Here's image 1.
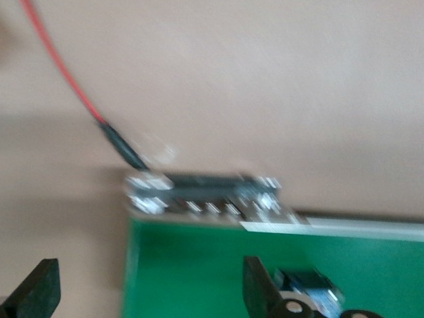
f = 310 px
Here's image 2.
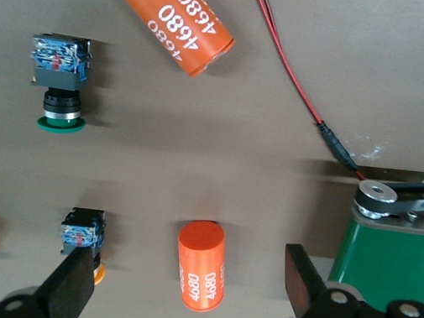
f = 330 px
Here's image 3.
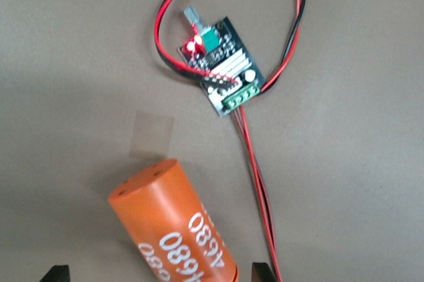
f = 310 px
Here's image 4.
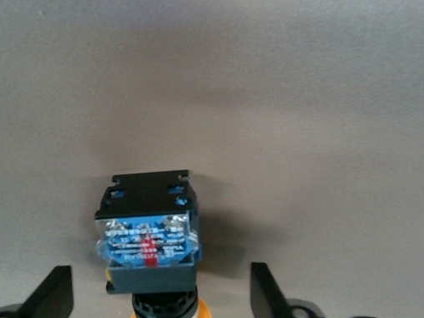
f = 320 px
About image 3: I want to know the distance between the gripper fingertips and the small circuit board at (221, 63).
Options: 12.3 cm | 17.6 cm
12.3 cm
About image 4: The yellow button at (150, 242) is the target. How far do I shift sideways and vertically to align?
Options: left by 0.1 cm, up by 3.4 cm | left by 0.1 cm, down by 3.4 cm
left by 0.1 cm, up by 3.4 cm
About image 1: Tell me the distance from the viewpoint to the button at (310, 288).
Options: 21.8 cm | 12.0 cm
21.8 cm
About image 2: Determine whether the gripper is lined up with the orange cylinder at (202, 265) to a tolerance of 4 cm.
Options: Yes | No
No
